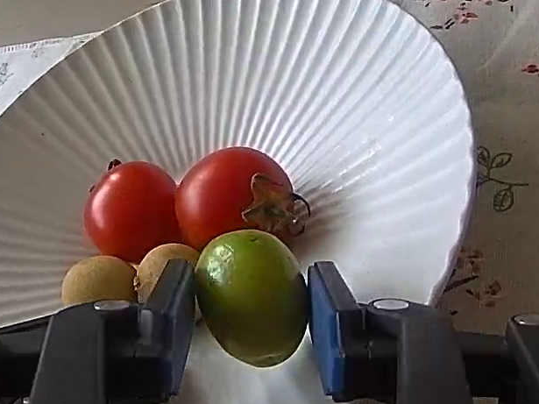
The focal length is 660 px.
1. How wide does the hand have to open to take the smooth green fruit at (252, 295)? Use a full sentence.
Edge to edge, the smooth green fruit at (252, 295) spans 2.2 centimetres.
